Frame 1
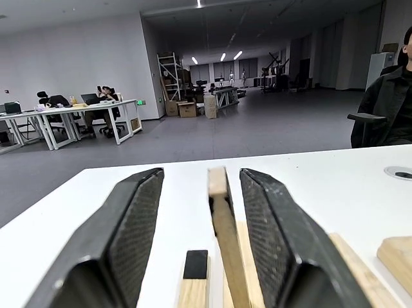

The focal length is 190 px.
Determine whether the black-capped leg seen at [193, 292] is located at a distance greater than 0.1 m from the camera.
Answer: yes
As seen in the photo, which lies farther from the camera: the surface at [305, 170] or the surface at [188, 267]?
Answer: the surface at [305, 170]
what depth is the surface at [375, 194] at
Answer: roughly 0.302 m
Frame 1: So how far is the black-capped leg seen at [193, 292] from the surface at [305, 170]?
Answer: roughly 0.325 m
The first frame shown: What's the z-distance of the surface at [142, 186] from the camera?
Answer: roughly 0.074 m
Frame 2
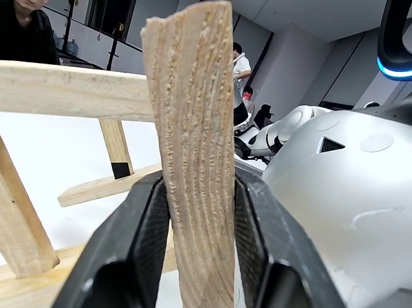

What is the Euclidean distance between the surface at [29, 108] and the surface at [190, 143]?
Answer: roughly 0.105 m
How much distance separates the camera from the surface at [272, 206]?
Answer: roughly 0.065 m
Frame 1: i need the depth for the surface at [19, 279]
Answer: roughly 0.224 m
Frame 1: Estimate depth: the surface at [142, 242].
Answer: roughly 0.070 m
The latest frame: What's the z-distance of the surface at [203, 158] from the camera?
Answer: roughly 0.076 m
